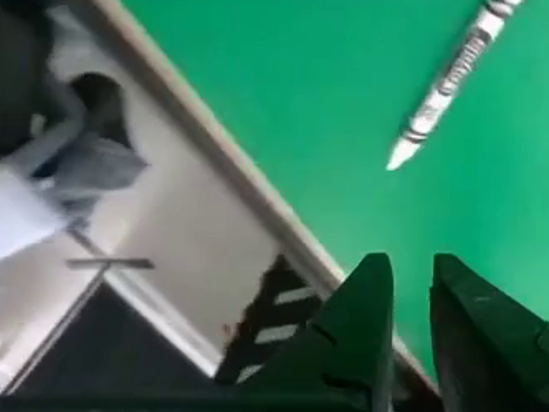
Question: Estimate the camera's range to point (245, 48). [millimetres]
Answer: about 210 millimetres

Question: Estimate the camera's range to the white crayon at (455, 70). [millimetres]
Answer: about 173 millimetres

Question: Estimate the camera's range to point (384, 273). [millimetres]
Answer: about 93 millimetres

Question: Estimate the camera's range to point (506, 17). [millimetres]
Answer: about 158 millimetres

